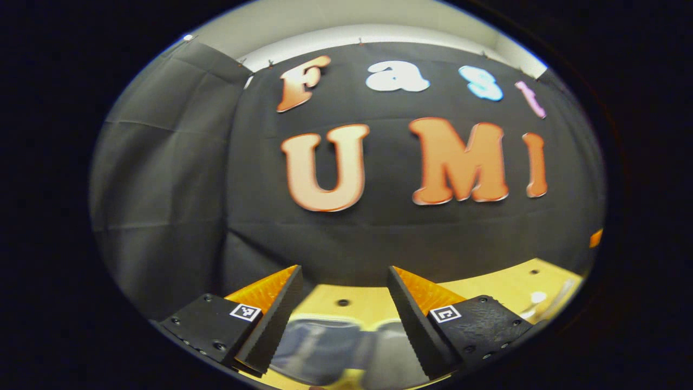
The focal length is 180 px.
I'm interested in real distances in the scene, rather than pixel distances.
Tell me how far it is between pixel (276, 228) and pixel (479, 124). approx 92.0 centimeters
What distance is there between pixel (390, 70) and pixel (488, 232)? Around 83.1 centimeters.
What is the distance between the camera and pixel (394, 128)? Looks like 51.9 centimeters.
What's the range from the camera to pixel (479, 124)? Depth: 43.9 centimeters.
